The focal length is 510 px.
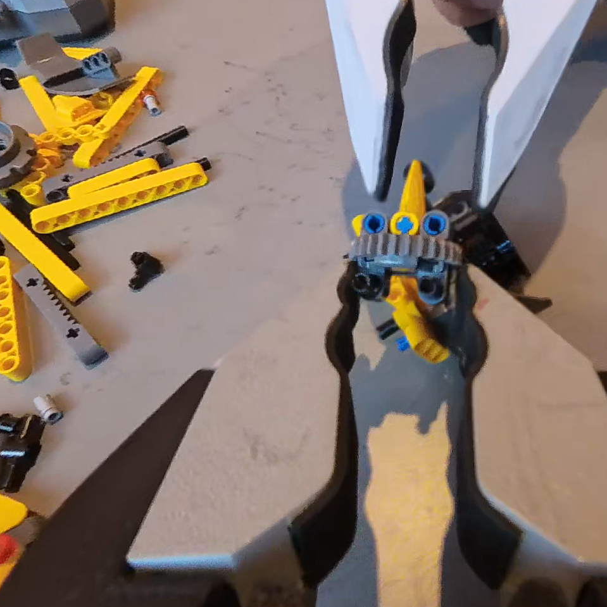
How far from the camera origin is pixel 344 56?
5.46 inches

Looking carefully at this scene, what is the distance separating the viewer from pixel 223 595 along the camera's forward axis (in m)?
0.07

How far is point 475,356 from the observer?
0.10m

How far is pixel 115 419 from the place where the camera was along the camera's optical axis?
19.7cm

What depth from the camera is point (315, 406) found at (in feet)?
0.28

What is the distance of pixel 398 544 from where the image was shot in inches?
6.09

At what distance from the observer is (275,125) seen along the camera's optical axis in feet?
0.87

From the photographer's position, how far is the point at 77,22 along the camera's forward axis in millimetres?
311

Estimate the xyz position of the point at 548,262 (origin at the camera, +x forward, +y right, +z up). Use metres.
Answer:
(0.195, 0.102, 0.017)

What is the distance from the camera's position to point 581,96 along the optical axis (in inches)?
9.47
